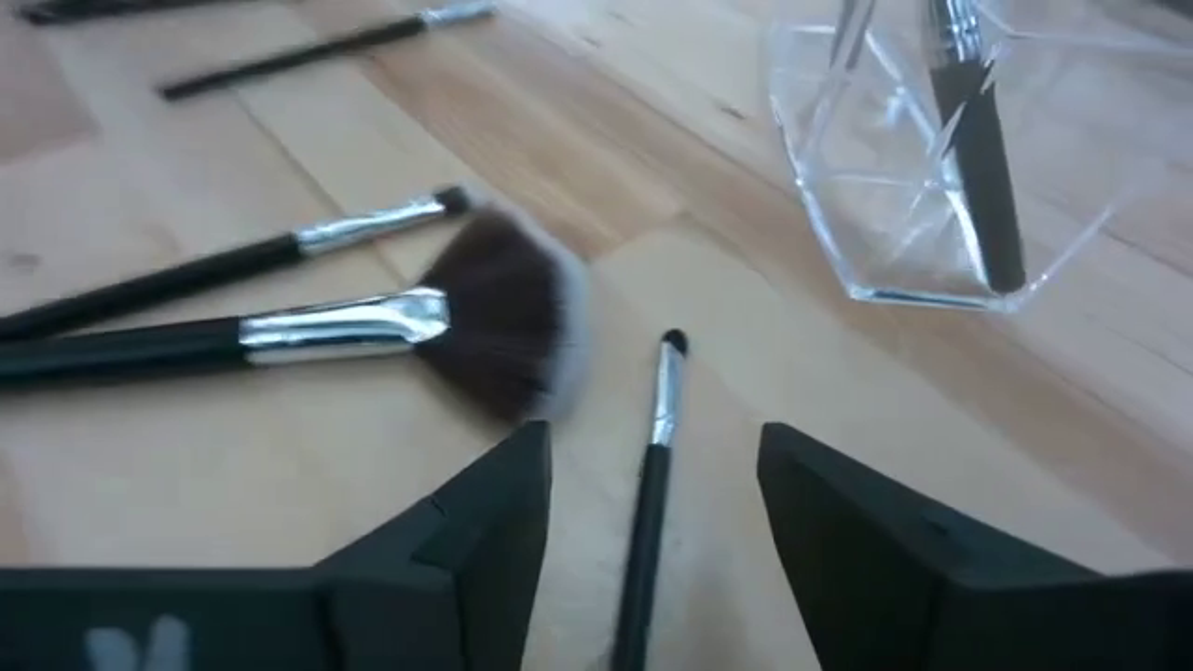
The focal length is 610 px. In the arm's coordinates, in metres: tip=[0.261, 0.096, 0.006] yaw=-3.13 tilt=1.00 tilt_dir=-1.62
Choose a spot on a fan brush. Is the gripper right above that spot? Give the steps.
Fan brush: pixel (489, 327)
Where the gripper would land: (633, 503)
Offset right in the picture ≈ -0.037 m
Offset up in the picture ≈ 0.041 m
Picture right, in the arm's axes = (cos(yaw), sin(yaw)) = (cos(-3.13), sin(-3.13)) = (-1.000, -0.012)
Picture up, in the arm's axes = (-sin(yaw), cos(yaw)) = (0.012, -1.000)
Move = offset right × picture right + offset up × picture up = -0.037 × (-1.000, -0.012) + 0.041 × (0.012, -1.000) = (0.037, -0.041) m
Goal = tip + move = (0.261, 0.096) + (0.037, -0.041) = (0.298, 0.055) m
Distance to move = √(0.037² + (-0.041)²) = 0.055 m
Lined up (within 0.02 m)? 0.055 ≥ 0.02, so no
